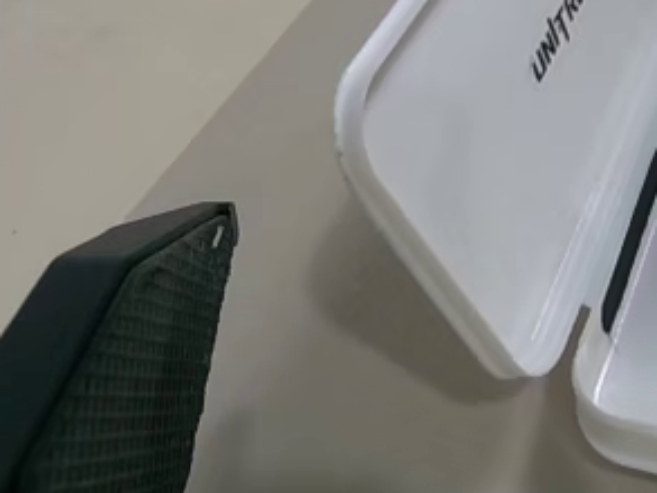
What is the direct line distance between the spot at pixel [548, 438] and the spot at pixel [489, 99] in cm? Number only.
7.7
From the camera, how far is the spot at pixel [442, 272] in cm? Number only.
16.8
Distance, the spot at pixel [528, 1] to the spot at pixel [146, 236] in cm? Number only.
14.2
